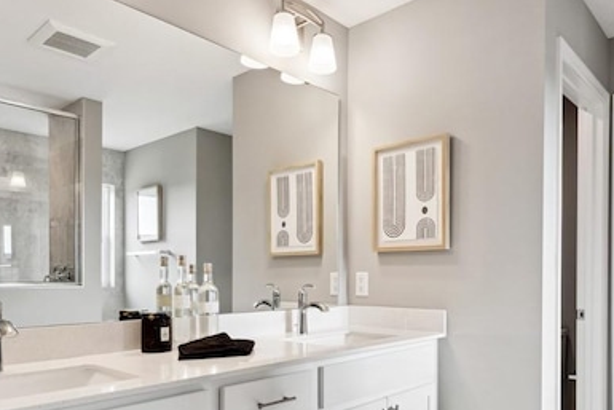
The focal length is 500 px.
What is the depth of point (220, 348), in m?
1.62
